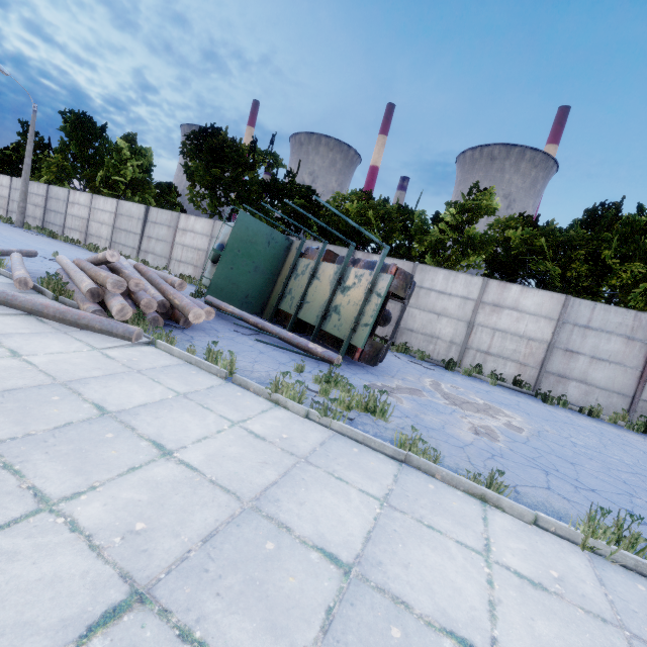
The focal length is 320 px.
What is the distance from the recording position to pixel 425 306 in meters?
13.5

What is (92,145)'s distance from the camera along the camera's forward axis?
25.7 meters

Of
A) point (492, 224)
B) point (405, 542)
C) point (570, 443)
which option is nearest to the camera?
point (405, 542)

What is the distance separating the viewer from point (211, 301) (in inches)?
420

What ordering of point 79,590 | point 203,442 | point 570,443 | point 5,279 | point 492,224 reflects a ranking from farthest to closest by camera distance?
1. point 492,224
2. point 5,279
3. point 570,443
4. point 203,442
5. point 79,590

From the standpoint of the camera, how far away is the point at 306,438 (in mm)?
4254

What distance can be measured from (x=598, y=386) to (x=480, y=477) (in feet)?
33.1

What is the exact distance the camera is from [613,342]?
36.7 feet

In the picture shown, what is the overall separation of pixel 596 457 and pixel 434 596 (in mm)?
6381

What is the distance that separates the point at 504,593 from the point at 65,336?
6.88 m

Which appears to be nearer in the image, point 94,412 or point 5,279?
point 94,412

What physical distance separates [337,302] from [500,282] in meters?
7.15

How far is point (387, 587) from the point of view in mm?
2379

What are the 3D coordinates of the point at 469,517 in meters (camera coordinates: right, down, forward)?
(1.58, 2.09, 3.49)

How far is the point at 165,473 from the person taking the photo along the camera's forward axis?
9.64 feet

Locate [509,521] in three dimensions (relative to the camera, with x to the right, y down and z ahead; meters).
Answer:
(2.07, 2.20, 3.61)

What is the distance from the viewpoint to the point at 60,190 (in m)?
24.6

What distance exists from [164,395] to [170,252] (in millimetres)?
17820

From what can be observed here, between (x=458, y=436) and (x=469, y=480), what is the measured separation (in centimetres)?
188

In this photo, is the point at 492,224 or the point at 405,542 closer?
the point at 405,542

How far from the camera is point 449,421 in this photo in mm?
6434

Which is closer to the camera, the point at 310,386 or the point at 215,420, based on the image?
the point at 215,420

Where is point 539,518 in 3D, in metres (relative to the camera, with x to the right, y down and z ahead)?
(2.42, 2.18, 3.63)
